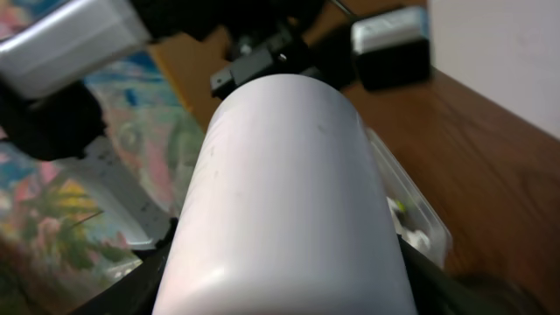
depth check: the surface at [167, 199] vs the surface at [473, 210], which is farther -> surface at [167, 199]
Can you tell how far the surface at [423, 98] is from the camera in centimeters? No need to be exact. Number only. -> 81
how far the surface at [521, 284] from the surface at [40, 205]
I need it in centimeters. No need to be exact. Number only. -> 154
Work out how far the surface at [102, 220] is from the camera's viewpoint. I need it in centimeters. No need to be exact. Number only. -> 123
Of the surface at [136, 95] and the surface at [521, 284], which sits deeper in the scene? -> surface at [136, 95]
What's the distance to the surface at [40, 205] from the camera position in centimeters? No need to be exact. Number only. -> 118
